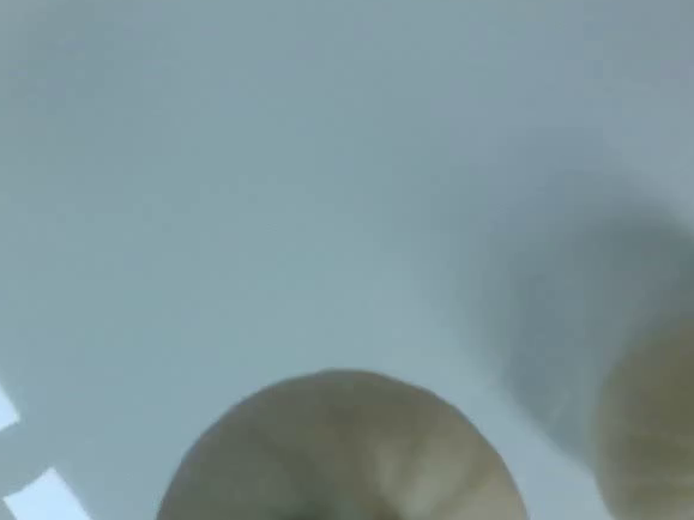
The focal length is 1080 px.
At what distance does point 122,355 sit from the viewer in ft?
0.843

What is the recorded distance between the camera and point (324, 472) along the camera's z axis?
118 mm

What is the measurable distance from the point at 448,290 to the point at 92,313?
0.278 ft

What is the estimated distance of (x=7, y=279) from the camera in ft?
0.853

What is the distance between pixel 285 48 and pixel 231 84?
1.5 centimetres

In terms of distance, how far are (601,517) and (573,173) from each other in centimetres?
7.6

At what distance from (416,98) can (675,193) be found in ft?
0.192

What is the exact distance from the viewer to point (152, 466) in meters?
0.257

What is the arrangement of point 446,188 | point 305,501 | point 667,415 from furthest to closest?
point 446,188 → point 667,415 → point 305,501

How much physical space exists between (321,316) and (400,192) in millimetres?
34

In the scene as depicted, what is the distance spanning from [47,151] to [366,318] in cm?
8.5

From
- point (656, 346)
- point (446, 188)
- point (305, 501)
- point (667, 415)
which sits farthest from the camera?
point (446, 188)

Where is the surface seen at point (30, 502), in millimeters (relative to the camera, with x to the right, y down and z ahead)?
(-78, 60, 263)

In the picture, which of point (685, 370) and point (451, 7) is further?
point (451, 7)

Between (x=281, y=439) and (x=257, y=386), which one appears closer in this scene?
(x=281, y=439)

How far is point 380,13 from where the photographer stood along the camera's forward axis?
24.3cm

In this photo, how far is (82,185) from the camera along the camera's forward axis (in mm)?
256

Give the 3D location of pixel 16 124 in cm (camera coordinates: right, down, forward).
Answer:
(-7.8, -3.2, 25.7)

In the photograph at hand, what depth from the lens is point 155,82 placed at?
252 millimetres

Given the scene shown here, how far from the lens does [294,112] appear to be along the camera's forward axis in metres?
0.247

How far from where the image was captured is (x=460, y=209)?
242 millimetres

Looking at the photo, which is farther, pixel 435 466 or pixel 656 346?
pixel 656 346

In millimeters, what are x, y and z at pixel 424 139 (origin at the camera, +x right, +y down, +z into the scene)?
(17, -26, 243)
